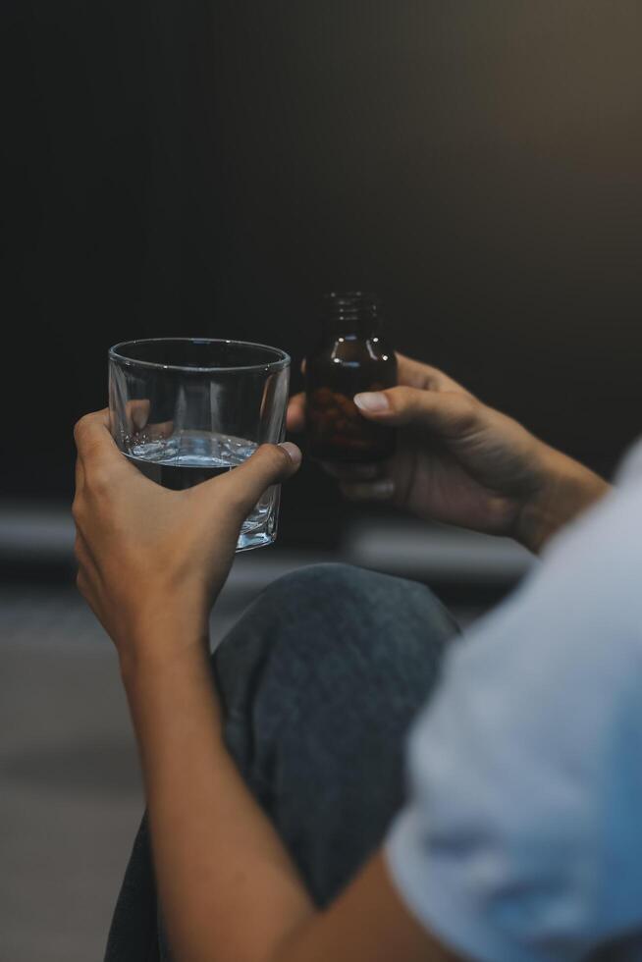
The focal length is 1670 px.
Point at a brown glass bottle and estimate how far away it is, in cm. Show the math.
Pixel: (347, 378)
Edges: (345, 460), (352, 292)
Span in pixels = √((352 - 345)² + (460 - 292)²) = 168 px
True span ≈ 8.8 cm
Distance = focal length · true span / span in pixels = 1670 · 8.8 / 168 = 87.5 cm
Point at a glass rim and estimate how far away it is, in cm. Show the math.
Pixel: (206, 369)
Edges: (108, 351), (291, 359)
Span in pixels = √((291 - 108)² + (359 - 351)²) = 183 px
True span ≈ 8.3 cm
Distance = focal length · true span / span in pixels = 1670 · 8.3 / 183 = 75.7 cm
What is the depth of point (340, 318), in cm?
86.9
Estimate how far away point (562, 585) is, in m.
0.464
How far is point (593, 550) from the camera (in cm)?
46.6
